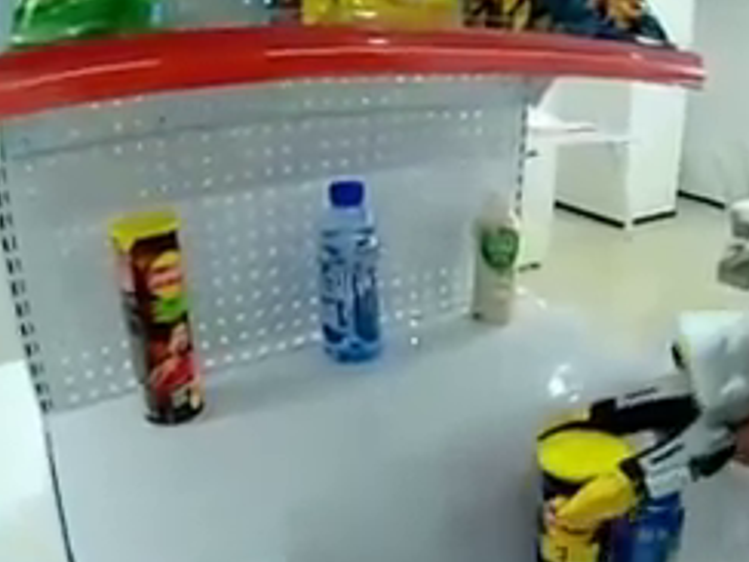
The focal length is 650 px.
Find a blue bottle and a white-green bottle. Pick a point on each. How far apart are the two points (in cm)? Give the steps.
Blue bottle: at (348, 250), depth: about 70.7 cm
White-green bottle: at (498, 234), depth: about 82.3 cm
Offset across the image: about 17.7 cm
Depth offset = 82.3 - 70.7 = 11.6 cm
Total distance = sqrt(offset across the image^2 + depth offset^2) = sqrt(17.7^2 + 11.6^2) = 21.2 cm
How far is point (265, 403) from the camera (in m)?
0.67
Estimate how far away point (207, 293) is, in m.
0.72
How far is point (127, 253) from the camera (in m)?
0.54
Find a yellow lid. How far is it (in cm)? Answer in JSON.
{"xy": [572, 456], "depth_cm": 47.8}
